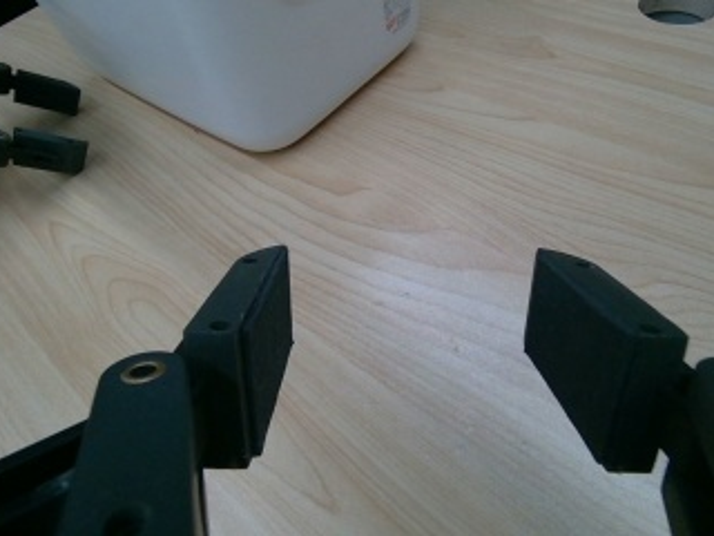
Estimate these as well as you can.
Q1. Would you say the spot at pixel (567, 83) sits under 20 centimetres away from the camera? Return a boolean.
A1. false

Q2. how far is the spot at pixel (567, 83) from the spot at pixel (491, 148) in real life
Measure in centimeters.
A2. around 7.3 centimetres

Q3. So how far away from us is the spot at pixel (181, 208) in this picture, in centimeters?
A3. around 29.2 centimetres

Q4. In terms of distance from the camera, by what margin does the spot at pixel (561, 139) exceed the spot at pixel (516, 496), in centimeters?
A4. around 9.6 centimetres

